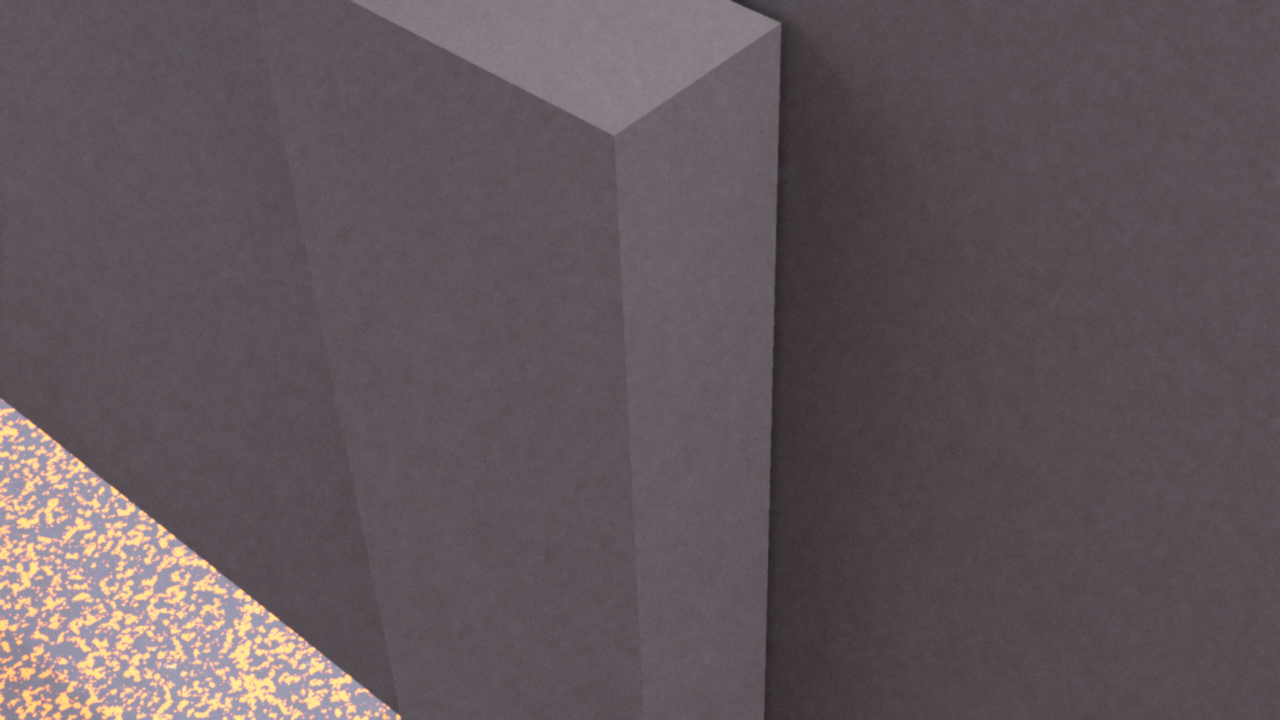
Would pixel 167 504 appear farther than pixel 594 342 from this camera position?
Yes

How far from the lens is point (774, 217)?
201mm

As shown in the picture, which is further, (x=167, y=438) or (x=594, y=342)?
(x=167, y=438)

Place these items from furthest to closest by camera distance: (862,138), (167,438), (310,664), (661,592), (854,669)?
(310,664), (167,438), (854,669), (661,592), (862,138)

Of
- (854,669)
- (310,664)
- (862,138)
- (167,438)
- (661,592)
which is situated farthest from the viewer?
(310,664)

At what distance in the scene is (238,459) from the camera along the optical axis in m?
0.358

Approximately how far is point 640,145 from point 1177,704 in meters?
0.088

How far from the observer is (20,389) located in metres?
0.432

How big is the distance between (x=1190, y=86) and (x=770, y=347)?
70mm

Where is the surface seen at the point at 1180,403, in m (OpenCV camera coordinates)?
(0.052, 0.004, 0.177)

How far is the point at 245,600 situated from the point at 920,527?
1.032 feet

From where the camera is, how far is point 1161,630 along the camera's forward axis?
0.197 m

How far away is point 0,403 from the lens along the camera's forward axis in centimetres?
55.4

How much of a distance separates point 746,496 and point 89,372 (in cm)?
21.1

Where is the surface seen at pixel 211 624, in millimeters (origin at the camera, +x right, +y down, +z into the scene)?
(-115, 71, 488)

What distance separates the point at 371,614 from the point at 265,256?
86 millimetres

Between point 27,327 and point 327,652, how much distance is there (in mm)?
100

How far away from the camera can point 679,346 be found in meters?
0.198

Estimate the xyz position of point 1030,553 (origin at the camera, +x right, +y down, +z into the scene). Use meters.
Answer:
(0.044, 0.022, 0.205)

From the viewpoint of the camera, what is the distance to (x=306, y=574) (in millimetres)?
367

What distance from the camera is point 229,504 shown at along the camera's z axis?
0.376 meters

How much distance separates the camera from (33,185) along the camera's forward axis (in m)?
0.355

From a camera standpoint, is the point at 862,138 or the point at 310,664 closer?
the point at 862,138
